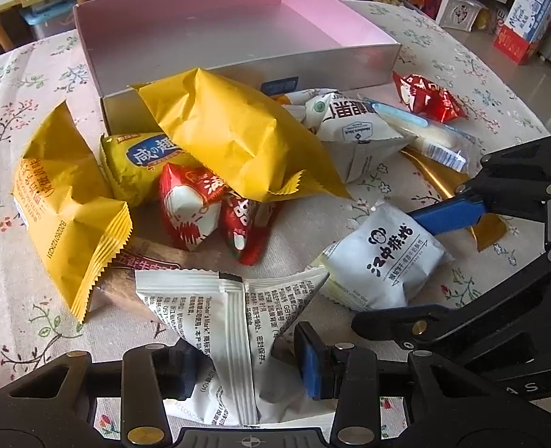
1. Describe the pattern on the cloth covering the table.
The light cloth has a pattern of small flowers and thin, curling vines.
2. Please report the distance between the lens and the point at 34,179.
Approximately 5.9 in.
3. what depth is the point at 117,337 at
Approximately 6.3 in.
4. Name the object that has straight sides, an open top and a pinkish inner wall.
It is an open, empty box or tray.
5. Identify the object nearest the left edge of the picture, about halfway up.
A shiny golden-yellow snack packet
